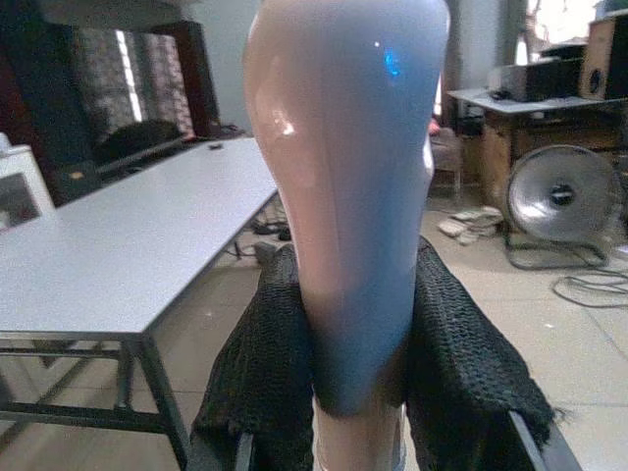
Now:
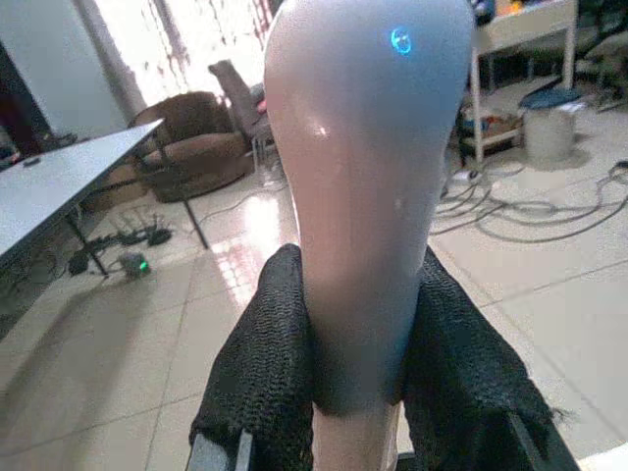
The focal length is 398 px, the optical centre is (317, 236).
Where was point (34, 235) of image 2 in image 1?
[250, 224]
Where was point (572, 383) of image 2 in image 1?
out of view
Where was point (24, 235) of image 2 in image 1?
[244, 222]
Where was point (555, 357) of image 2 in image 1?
out of view
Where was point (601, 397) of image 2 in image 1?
out of view
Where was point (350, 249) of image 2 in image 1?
moved
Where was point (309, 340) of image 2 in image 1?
on the gripper
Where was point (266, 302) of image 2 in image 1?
on the gripper
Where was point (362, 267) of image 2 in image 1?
moved
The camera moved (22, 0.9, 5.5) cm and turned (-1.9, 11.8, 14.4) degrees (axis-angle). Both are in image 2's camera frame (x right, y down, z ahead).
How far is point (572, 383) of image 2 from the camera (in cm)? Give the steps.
Same point in image 1: out of view, so can't triangulate
Estimated depth ≈ 87.9 cm
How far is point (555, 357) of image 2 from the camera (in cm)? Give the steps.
Same point in image 1: out of view, so can't triangulate
Estimated depth ≈ 93.1 cm
